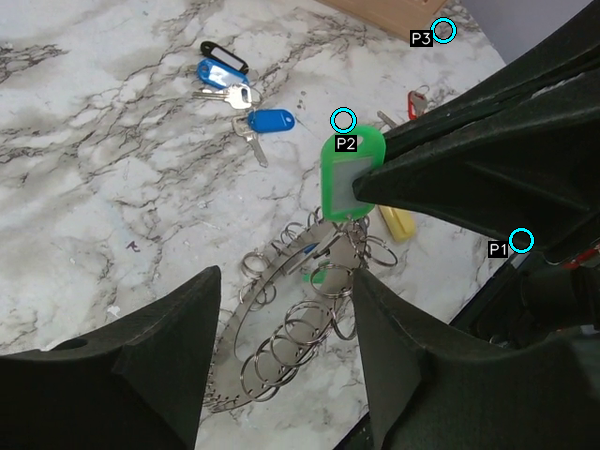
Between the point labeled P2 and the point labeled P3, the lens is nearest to the point labeled P2.
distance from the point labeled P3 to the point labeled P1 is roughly 490mm
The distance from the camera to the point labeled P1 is 140mm.
